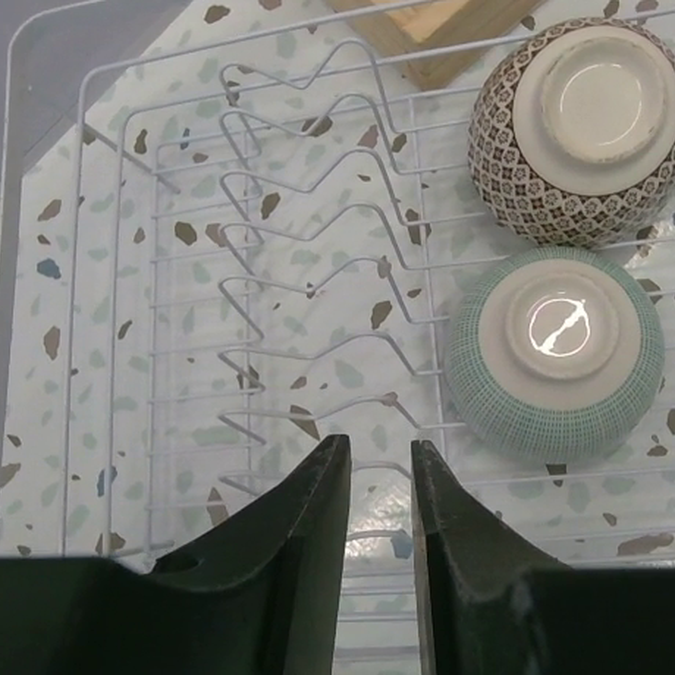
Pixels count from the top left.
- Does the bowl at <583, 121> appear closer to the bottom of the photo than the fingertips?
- No.
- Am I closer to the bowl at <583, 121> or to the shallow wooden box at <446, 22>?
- Closest is the bowl.
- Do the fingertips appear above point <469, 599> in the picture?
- Yes.
